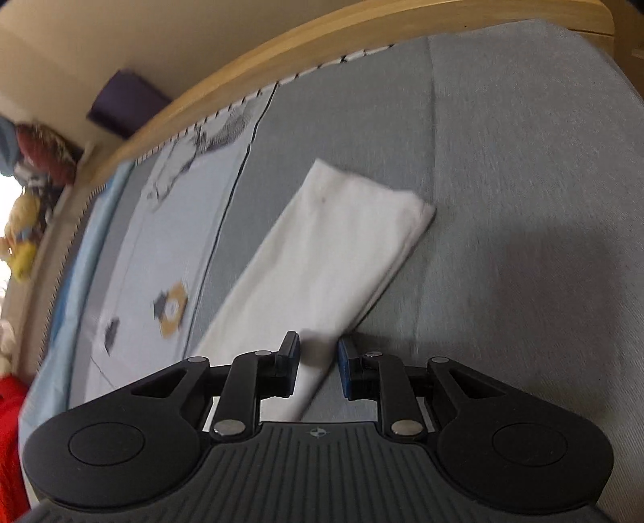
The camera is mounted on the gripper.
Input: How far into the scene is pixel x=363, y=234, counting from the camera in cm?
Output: Roughly 18.1 centimeters
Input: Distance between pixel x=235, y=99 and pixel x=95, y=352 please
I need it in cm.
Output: Roughly 46.5 centimeters
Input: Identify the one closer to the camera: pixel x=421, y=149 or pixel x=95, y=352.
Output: Pixel x=421, y=149
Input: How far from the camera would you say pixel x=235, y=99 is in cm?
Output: Roughly 38.9 centimeters
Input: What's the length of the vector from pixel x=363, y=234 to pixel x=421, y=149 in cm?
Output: Roughly 7.2 centimeters
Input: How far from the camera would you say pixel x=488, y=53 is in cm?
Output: Roughly 17.6 centimeters
